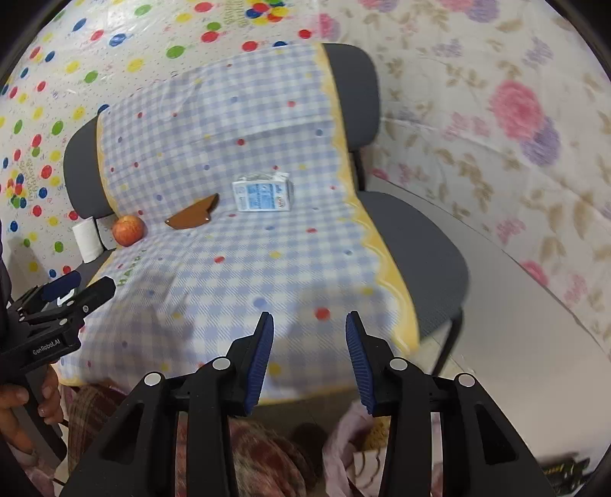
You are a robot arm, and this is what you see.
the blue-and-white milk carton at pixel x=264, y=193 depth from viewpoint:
427 mm
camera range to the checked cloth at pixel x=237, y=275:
300 mm
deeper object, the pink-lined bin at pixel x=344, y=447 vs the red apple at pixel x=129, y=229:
the red apple
